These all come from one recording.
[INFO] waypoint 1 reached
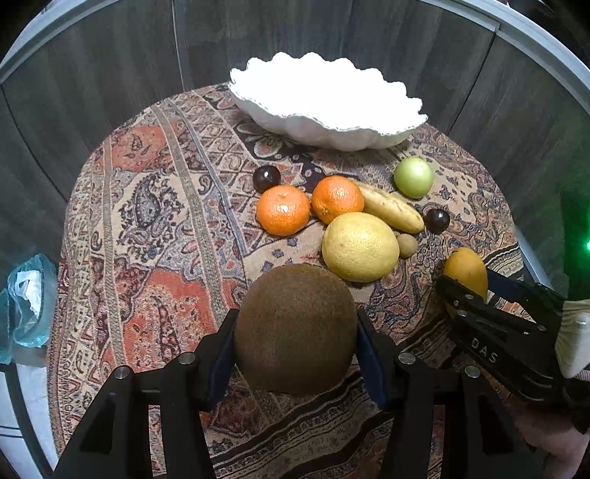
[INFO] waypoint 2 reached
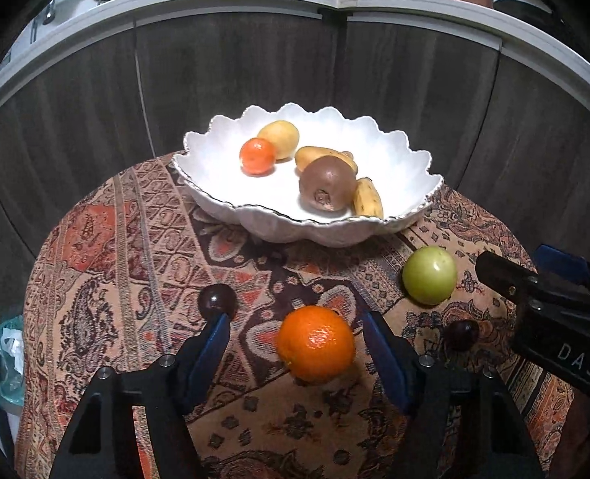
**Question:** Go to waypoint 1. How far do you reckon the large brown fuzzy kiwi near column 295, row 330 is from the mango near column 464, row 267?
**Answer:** Roughly 6.5 inches.

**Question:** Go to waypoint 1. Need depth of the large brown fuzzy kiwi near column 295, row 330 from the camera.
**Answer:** 3.2 inches, roughly.

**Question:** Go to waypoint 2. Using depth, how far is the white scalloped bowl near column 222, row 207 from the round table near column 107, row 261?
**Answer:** I get 5.8 inches.

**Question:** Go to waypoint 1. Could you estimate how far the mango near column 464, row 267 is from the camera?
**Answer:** That's 6.4 inches.

